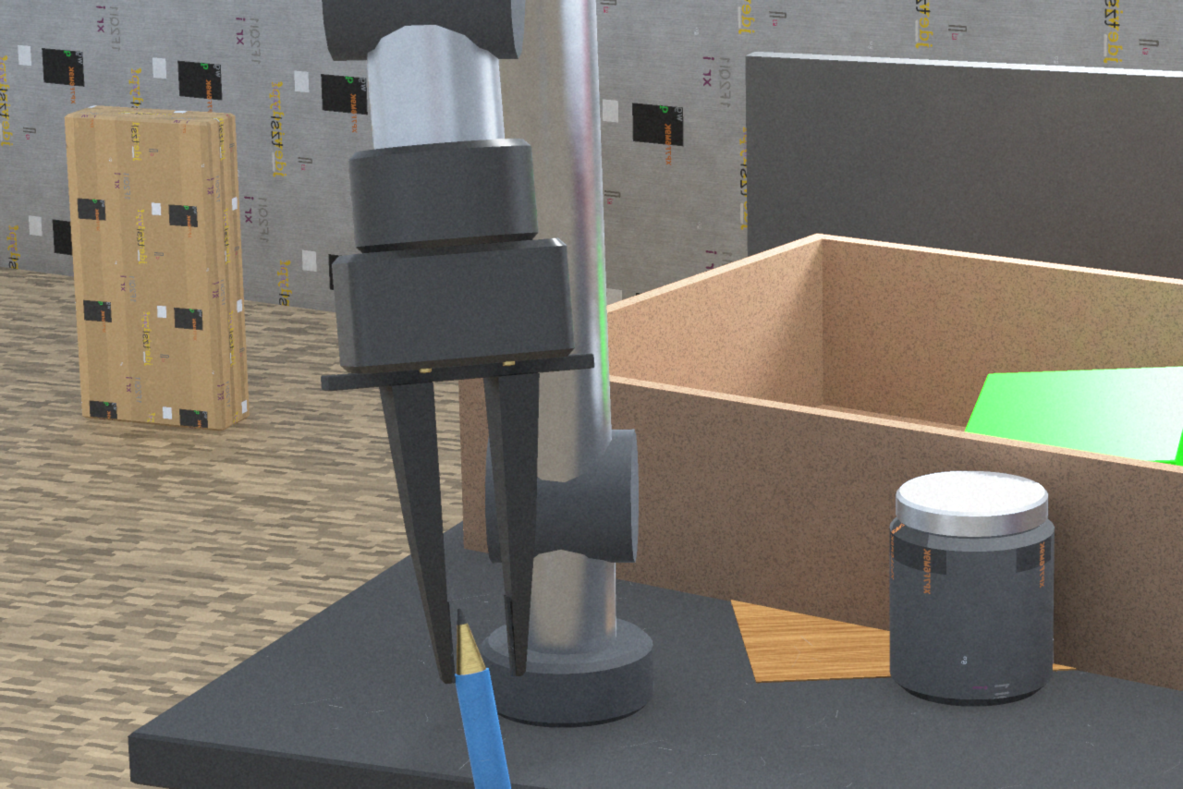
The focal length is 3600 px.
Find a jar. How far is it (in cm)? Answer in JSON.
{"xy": [971, 588], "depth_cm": 186.7}
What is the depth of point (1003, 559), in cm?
186.5
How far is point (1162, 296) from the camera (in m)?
2.306
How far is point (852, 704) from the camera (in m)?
1.900
